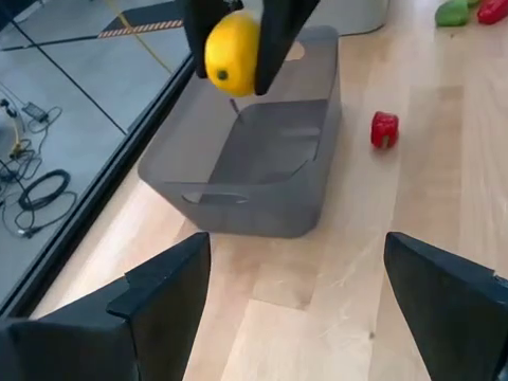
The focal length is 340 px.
**Question:** Sliding a ruler held flat across the picture from its bottom edge upward, which of the red pepper near [384, 122] or the yellow lemon does the ruler reach first?
(a) the red pepper
(b) the yellow lemon
**Answer:** a

**Question:** Which has fewer pixel columns between it and the image's left edge: the red pepper near [384, 122] or the yellow lemon?
(a) the red pepper
(b) the yellow lemon
**Answer:** b

**Question:** Which side of the yellow lemon, right or left as the camera sees it, would you poke so that it slides closer to the red pepper near [384, 122]?
(a) left
(b) right
**Answer:** a

